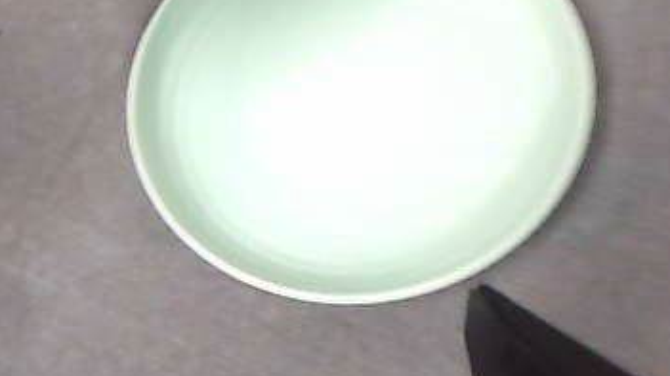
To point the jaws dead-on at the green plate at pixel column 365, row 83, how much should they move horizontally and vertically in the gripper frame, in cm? right: 6.5 / down: 6.1
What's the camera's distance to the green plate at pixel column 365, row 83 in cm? 40.1
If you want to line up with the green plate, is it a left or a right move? right
